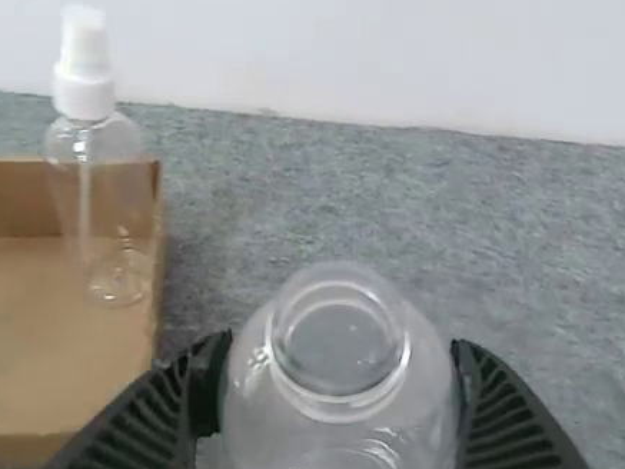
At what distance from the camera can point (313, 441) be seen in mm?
115

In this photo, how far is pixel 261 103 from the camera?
20.42 inches

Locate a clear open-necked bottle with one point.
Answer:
(338, 351)

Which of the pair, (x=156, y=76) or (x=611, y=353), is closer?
(x=611, y=353)

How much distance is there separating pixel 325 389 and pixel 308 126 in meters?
0.408

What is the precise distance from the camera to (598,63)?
481 millimetres

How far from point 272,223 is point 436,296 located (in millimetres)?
114

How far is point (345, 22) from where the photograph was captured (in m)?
0.467

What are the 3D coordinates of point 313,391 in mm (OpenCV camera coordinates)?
(0, 27, 113)

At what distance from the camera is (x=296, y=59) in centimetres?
49.0

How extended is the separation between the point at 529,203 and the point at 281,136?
19.0 cm

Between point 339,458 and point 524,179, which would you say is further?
point 524,179

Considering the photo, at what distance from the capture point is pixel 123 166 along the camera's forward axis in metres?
0.306

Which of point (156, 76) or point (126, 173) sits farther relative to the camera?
point (156, 76)

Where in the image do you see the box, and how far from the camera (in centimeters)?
(12, 351), 33.3 centimeters

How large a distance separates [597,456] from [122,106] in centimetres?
40.9

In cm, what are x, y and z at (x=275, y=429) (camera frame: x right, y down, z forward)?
(-0.7, 3.5, 11.7)

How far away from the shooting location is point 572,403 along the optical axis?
0.338 metres

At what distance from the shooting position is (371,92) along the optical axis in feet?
1.661
